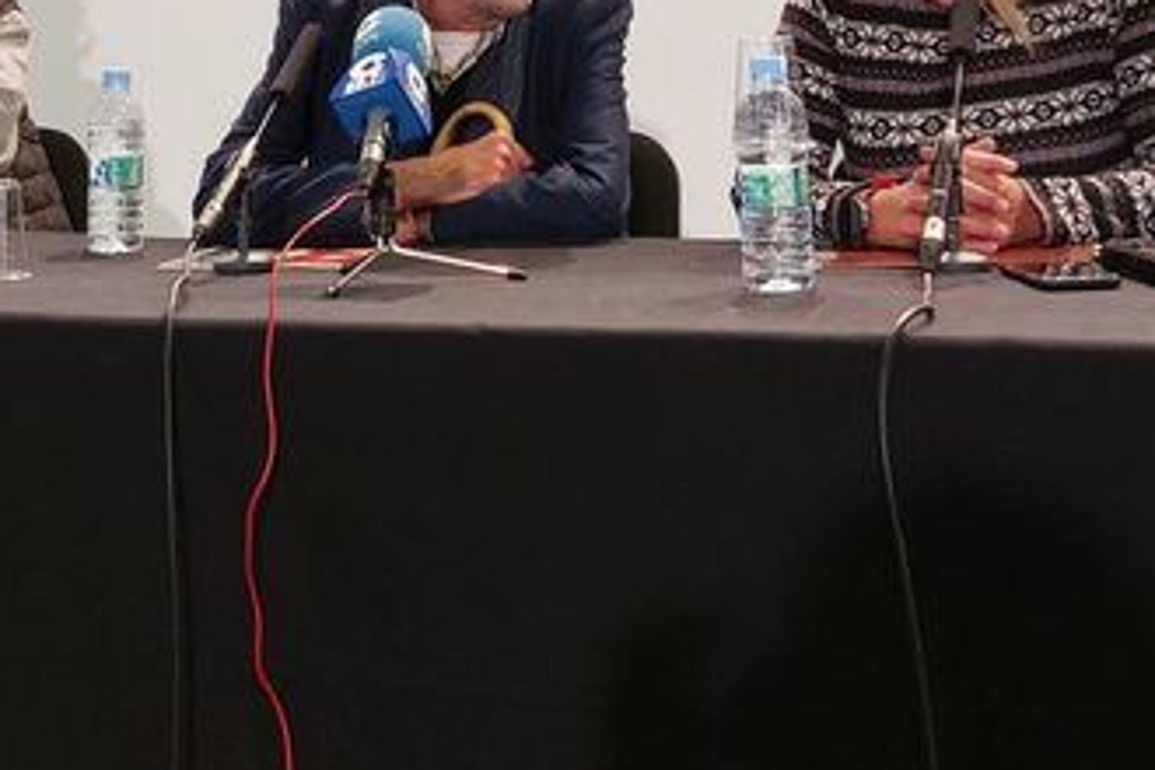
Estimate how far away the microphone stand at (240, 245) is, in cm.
178.0
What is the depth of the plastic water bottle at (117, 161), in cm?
202.0
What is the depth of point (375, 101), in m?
1.739
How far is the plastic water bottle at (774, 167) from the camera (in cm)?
161.0
